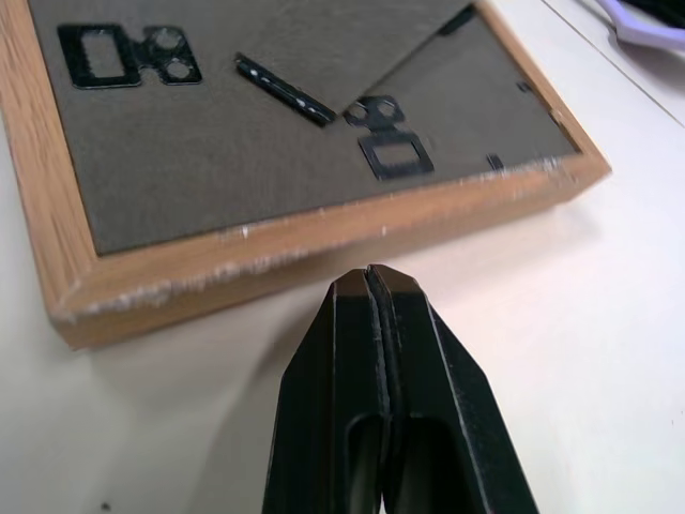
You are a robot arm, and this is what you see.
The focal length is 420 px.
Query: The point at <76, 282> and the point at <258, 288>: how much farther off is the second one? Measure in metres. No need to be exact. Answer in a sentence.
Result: My estimate is 0.02 m.
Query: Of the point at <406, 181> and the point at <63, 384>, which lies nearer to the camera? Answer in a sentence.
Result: The point at <63, 384> is the nearer one.
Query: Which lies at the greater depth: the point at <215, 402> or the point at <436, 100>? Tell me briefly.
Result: Looks like the point at <436, 100>.
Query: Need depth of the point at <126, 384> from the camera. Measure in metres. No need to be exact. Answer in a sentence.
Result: The depth is 0.09 m.
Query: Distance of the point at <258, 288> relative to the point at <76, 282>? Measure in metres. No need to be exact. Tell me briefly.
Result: Around 0.04 m, point to point.
